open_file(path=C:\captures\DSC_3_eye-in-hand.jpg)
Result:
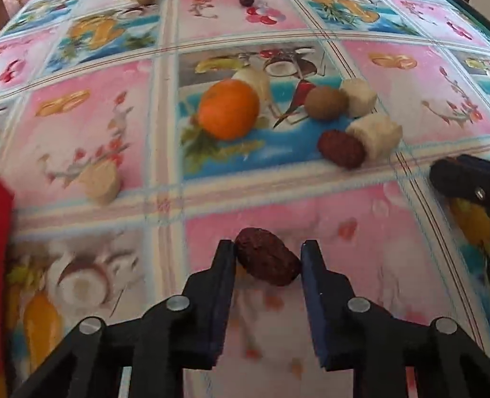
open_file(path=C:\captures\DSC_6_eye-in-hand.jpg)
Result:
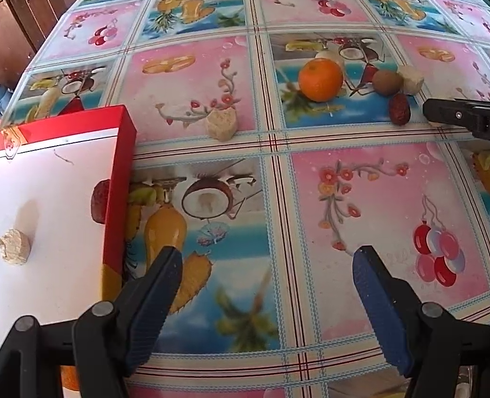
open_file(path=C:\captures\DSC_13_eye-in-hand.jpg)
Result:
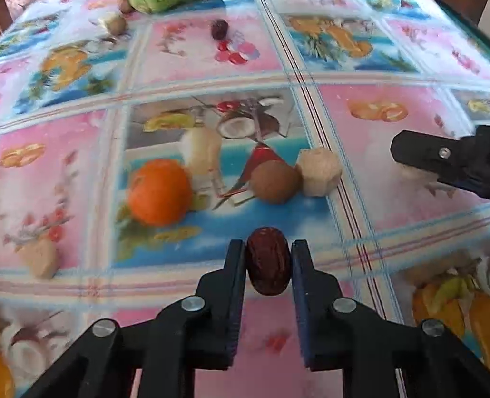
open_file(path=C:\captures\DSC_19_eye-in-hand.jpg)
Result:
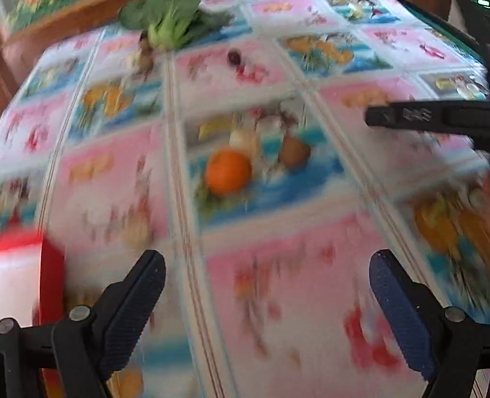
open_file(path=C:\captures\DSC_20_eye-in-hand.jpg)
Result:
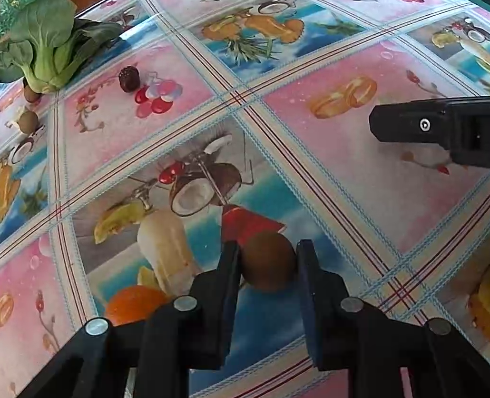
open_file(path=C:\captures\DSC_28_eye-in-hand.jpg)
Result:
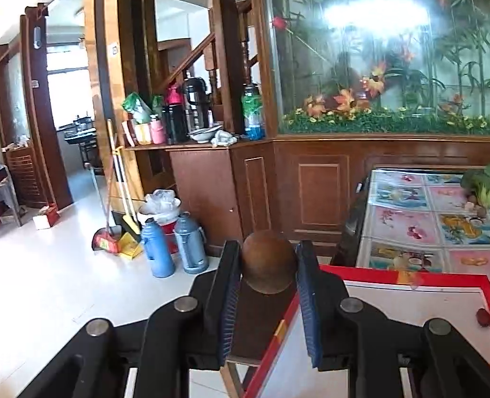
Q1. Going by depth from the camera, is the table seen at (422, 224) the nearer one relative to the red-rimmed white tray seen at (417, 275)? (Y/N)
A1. N

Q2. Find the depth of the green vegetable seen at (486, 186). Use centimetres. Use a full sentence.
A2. From the lens, the green vegetable seen at (486, 186) is about 46.8 centimetres away.

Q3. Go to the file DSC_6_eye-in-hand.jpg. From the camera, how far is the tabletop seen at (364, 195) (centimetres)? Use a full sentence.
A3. Seen from the camera, the tabletop seen at (364, 195) lies at a depth of 17.5 centimetres.

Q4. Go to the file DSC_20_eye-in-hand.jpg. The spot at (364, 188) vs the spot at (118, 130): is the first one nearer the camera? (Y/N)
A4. Y

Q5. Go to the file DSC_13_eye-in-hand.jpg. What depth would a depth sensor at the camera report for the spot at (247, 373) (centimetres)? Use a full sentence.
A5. The distance from the camera to the spot at (247, 373) is 11.2 centimetres.

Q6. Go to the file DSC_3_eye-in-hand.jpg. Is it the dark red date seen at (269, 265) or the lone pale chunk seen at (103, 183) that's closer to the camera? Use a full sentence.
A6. Of the dark red date seen at (269, 265) and the lone pale chunk seen at (103, 183), the one in front from the camera's view is the dark red date.

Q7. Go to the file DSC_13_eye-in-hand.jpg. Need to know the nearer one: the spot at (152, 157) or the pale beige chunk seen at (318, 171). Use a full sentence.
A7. The nearer to the camera, of the spot at (152, 157) and the pale beige chunk seen at (318, 171), is the pale beige chunk seen at (318, 171).

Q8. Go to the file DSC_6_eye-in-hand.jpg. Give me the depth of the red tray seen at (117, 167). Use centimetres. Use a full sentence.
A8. The depth of the red tray seen at (117, 167) is 16.0 centimetres.

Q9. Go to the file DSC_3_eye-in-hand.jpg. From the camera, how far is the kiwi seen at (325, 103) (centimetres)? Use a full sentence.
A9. The kiwi seen at (325, 103) sits 15.9 centimetres from the camera.

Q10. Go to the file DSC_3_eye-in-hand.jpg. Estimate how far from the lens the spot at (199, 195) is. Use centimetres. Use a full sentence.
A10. The estimated depth of the spot at (199, 195) from the camera is 14.8 centimetres.

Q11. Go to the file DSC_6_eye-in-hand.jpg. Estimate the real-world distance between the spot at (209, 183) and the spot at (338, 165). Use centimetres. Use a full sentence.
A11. The segment joining the spot at (209, 183) and the spot at (338, 165) has a length of 8.5 centimetres.

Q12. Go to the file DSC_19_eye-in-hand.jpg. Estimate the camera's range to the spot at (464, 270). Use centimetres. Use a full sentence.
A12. The estimated depth of the spot at (464, 270) from the camera is 15.5 centimetres.

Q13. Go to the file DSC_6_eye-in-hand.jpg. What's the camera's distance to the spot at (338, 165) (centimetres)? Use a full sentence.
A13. The distance from the camera to the spot at (338, 165) is 18.6 centimetres.

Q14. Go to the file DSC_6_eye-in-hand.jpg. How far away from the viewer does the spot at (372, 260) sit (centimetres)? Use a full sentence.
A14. In camera coordinates, the spot at (372, 260) has a depth of 9.7 centimetres.

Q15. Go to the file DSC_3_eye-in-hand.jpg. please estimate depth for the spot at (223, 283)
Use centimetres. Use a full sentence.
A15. The spot at (223, 283) lies at roughly 9.0 centimetres from the camera.

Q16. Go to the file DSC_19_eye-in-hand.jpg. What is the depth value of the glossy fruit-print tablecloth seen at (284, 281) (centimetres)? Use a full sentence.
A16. The depth at the glossy fruit-print tablecloth seen at (284, 281) is 17.4 centimetres.

